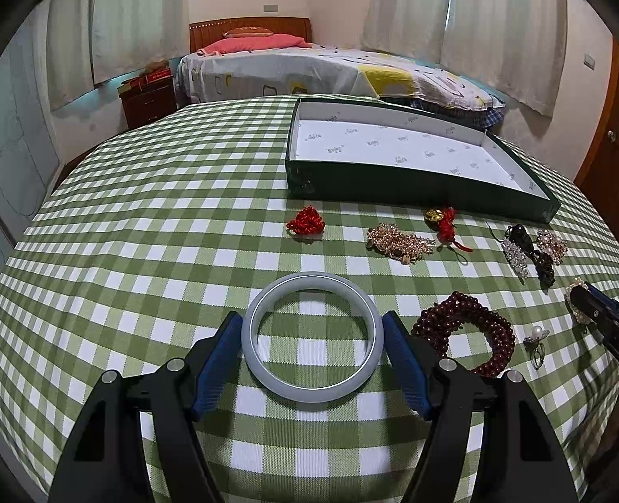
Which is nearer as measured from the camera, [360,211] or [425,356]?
[425,356]

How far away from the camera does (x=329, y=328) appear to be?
12.9cm

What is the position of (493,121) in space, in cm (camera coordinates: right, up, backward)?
(113.9, 81.1, -106.1)

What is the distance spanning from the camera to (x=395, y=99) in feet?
1.90

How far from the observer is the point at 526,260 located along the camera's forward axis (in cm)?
16.5

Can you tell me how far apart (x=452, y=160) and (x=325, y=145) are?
17.4 cm

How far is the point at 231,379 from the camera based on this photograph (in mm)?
107

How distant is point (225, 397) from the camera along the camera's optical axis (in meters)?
0.10

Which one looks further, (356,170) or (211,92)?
(211,92)

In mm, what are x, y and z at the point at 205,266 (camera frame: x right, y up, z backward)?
(-68, -10, -153)

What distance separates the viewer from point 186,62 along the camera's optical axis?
139.3 cm

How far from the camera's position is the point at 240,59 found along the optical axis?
2.776 feet

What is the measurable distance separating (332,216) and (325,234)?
2.1cm

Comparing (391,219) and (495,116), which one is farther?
(495,116)

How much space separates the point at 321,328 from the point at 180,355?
80 millimetres

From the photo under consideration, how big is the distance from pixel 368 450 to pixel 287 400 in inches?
1.83

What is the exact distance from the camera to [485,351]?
11.5cm

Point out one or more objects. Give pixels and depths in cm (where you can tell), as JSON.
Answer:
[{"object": "dark green box", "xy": [393, 187], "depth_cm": 18.8}, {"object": "red knot", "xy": [307, 223], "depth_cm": 16.6}, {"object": "pale grey-green bangle", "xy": [313, 279]}, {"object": "red tassel charm", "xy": [446, 225], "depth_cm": 17.3}, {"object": "dark red bead bracelet", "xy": [466, 332]}]
